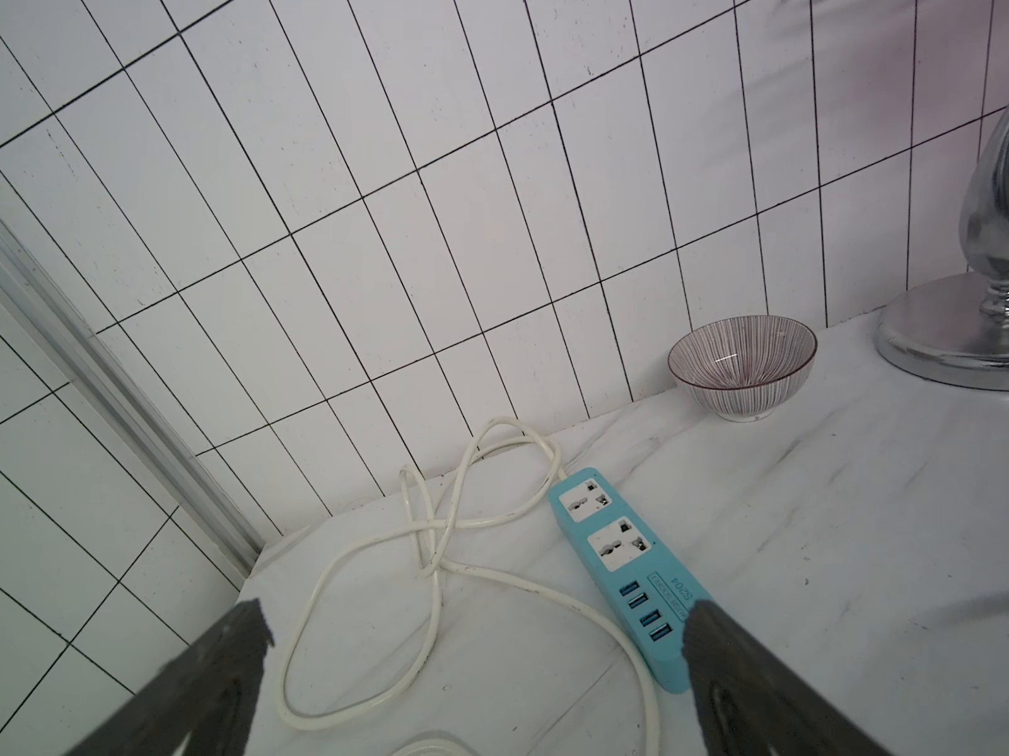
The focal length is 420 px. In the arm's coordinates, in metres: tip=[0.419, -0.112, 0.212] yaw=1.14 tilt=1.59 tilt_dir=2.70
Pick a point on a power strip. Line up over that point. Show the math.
Power strip: pixel (647, 584)
Spot straight below the gripper: below the image
Error right in the image: about 0.053 m
Error up in the image: about 0.119 m
Image right, in the arm's axes = (cos(yaw), sin(yaw)) = (cos(1.14), sin(1.14)) = (0.418, 0.909)
Image up, in the arm's axes = (-sin(yaw), cos(yaw)) = (-0.909, 0.418)
Move = error right * image right + error up * image up = 0.053 * (0.418, 0.909) + 0.119 * (-0.909, 0.418) = (-0.086, 0.098) m
New position = tip + move = (0.419, -0.112) + (-0.086, 0.098) = (0.333, -0.014) m
Distance to move = sqrt((-0.086)^2 + 0.098^2) = 0.130 m
Lined up before moving (within 0.02 m)? 0.130 >= 0.02, so no
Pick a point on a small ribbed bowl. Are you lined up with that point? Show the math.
Small ribbed bowl: pixel (740, 363)
Spot straight below the gripper: below the image
Error right in the image: about 0.212 m
Error up in the image: about 0.303 m
Image right, in the arm's axes = (cos(yaw), sin(yaw)) = (cos(1.14), sin(1.14)) = (0.418, 0.909)
Image up, in the arm's axes = (-sin(yaw), cos(yaw)) = (-0.909, 0.418)
Move = error right * image right + error up * image up = 0.212 * (0.418, 0.909) + 0.303 * (-0.909, 0.418) = (-0.187, 0.319) m
New position = tip + move = (0.419, -0.112) + (-0.187, 0.319) = (0.232, 0.207) m
Distance to move = sqrt((-0.187)^2 + 0.319^2) = 0.370 m
Lined up (within 0.02 m)? 0.370 >= 0.02, so no
